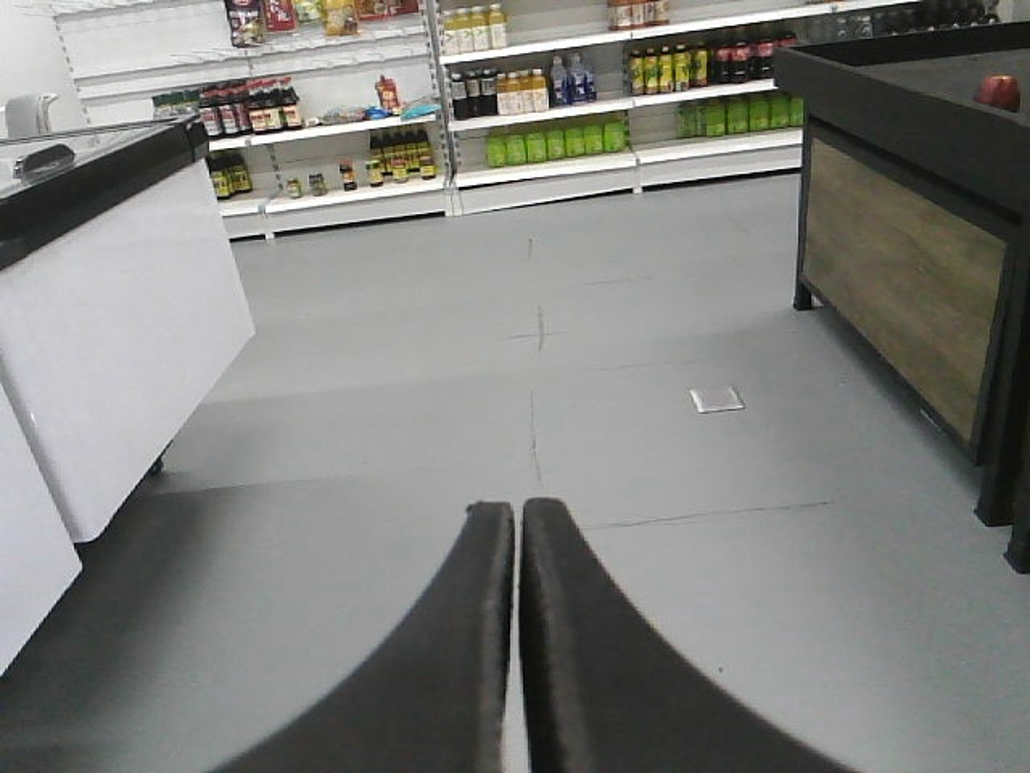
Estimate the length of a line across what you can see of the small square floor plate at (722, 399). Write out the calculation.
Actual size ≈ 11.9 cm
Edge pixels: (693, 401), (741, 398)
Apparent size = sqrt((741 - 693)^2 + (401 - 398)^2) = 48 px
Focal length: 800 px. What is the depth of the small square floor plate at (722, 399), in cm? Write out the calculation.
Depth = focal length * actual size / apparent size = 800 * 11.9 / 48 = 198.3 cm
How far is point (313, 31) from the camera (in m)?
3.945
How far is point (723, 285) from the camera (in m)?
2.692
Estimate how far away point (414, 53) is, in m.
3.991
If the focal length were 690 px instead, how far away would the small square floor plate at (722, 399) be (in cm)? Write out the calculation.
Depth = focal length * actual size / apparent size = 690 * 11.9 / 48 = 171.1 cm
